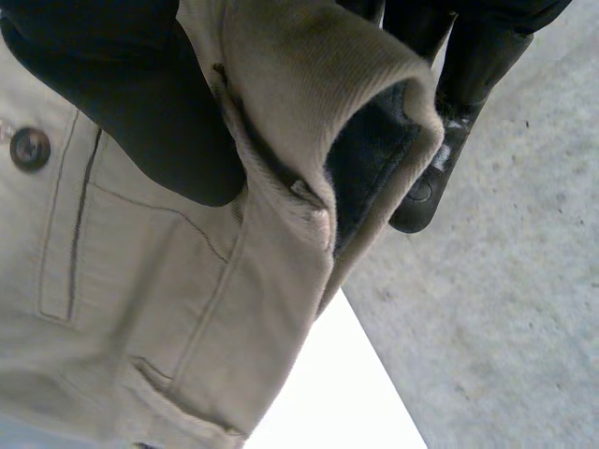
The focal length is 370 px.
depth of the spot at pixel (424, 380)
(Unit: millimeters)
It's roughly 669 millimeters from the lens.
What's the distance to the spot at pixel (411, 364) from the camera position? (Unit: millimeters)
The camera is 681 millimeters from the spot at pixel (411, 364).
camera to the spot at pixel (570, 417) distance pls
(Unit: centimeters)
Maybe 56.8 centimeters.
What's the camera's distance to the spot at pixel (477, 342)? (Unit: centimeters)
It's 62.8 centimeters away.
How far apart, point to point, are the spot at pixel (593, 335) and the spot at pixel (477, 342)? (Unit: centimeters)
My estimate is 16.2 centimeters.
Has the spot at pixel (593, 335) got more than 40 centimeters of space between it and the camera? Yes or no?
yes
